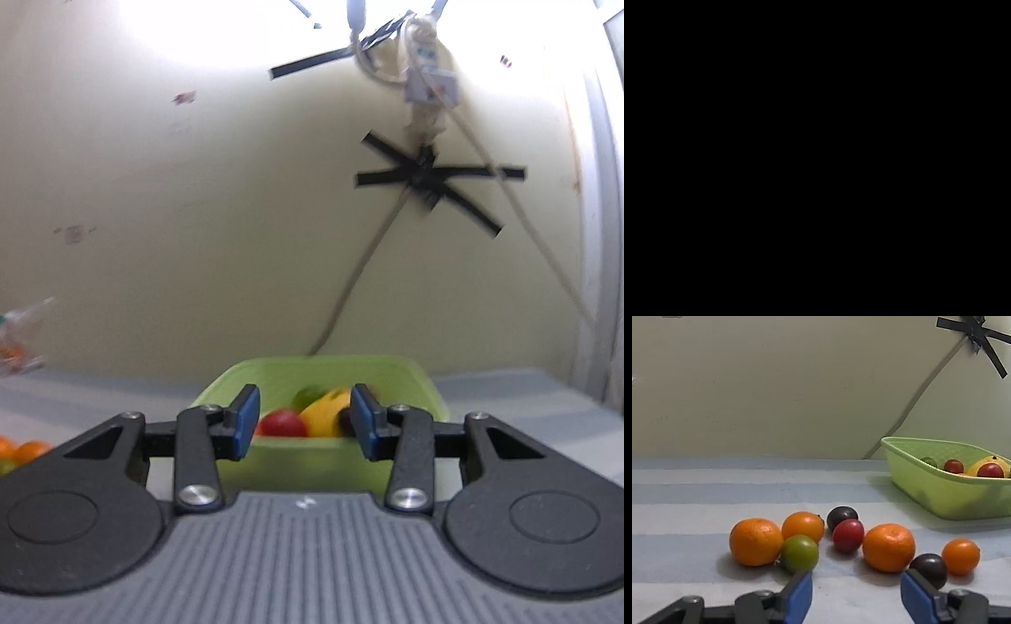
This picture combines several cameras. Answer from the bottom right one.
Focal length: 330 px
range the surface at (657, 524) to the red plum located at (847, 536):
166mm.
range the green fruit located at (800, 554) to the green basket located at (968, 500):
191mm.
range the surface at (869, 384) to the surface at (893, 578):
359mm.
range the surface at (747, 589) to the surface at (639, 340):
387mm.
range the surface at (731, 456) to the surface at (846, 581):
324mm.
